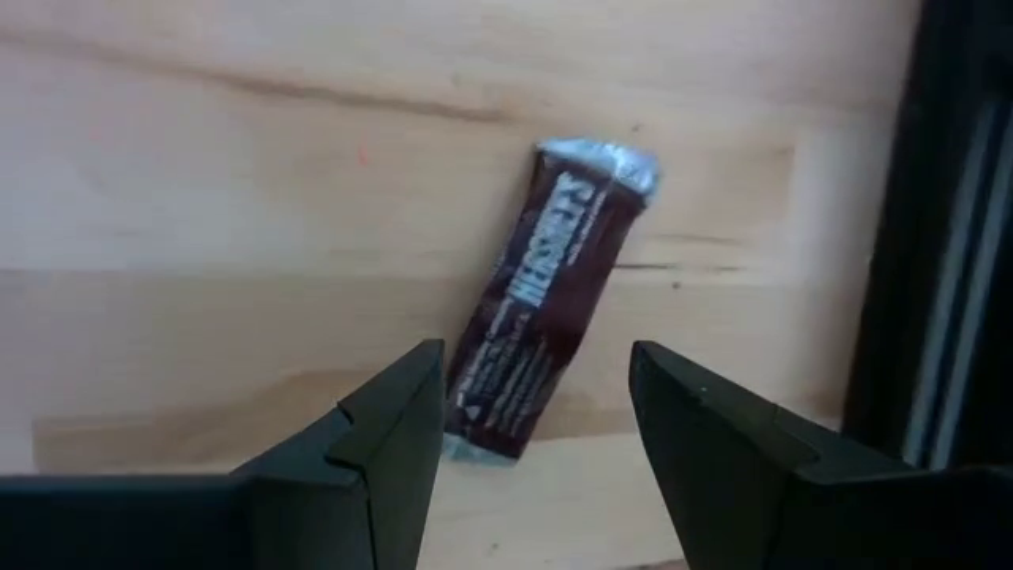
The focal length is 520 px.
the brown bar at (x=538, y=325), width
Options: 2.8 cm | 5.6 cm
2.8 cm
The brown bar at (x=538, y=325) length?
Options: 2.8 cm | 4.9 cm | 8.6 cm | 1.6 cm
8.6 cm
What's the range from the camera to the brown bar at (x=538, y=325)?
Options: 12.7 cm | 117.9 cm | 56.2 cm | 26.8 cm
12.7 cm
